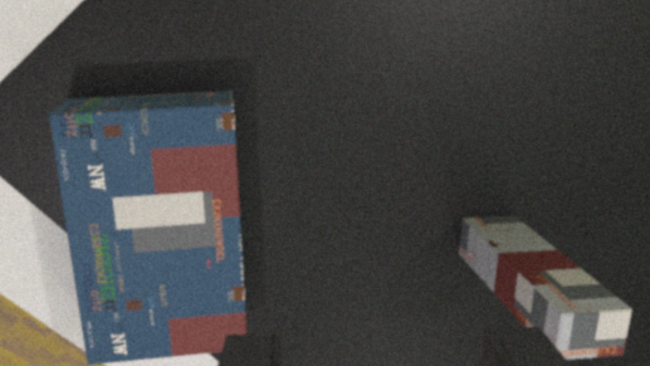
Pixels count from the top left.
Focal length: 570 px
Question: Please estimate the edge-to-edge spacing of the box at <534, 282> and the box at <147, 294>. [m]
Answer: 0.155 metres

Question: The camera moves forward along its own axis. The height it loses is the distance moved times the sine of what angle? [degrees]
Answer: 68 deg

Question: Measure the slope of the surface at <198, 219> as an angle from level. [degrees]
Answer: 0 deg

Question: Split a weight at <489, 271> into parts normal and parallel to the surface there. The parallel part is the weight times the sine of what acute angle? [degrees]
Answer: 90 deg

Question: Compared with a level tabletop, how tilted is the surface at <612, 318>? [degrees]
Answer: 1 deg

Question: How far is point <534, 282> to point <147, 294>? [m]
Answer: 0.223 metres

